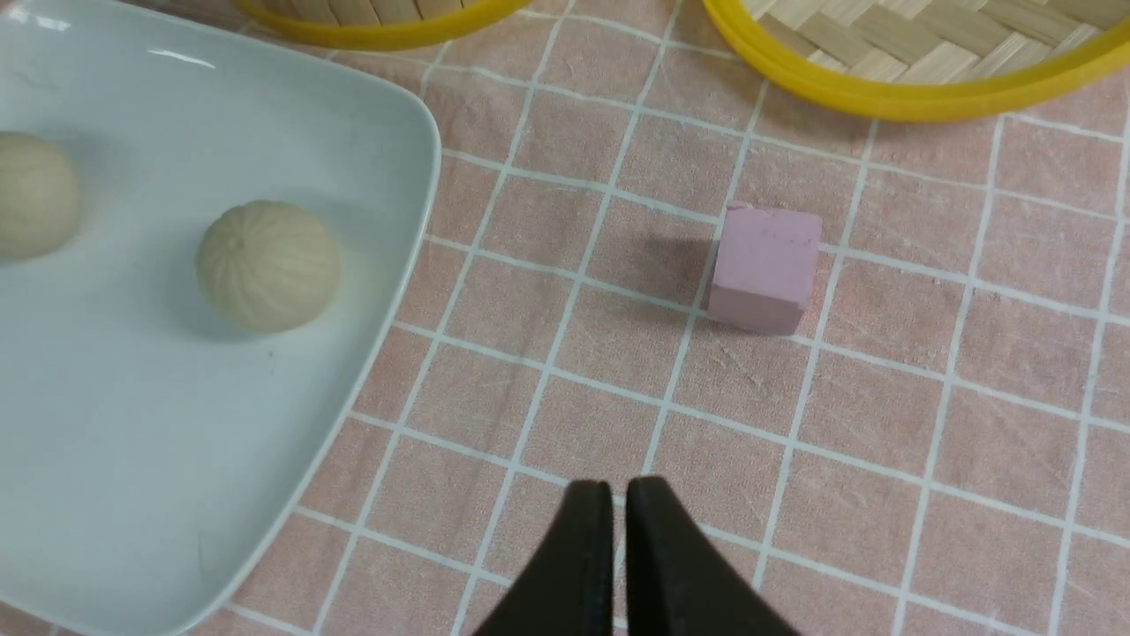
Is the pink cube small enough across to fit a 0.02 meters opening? Nope.
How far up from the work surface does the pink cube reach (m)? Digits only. 0.034
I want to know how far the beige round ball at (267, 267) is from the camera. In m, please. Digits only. 0.295
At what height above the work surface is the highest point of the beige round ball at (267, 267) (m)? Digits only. 0.043
